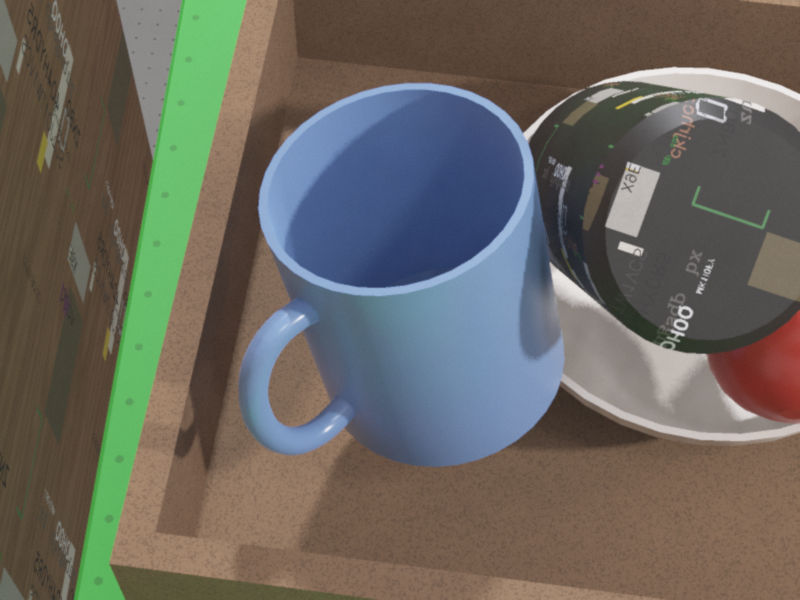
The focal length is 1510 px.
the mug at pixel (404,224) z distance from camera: 0.578 meters
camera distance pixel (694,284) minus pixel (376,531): -0.123 meters
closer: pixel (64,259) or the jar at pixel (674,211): The jar at pixel (674,211)
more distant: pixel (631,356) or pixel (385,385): Pixel (631,356)
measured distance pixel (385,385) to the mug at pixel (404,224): 0.088 meters
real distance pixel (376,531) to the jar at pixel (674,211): 0.200 meters
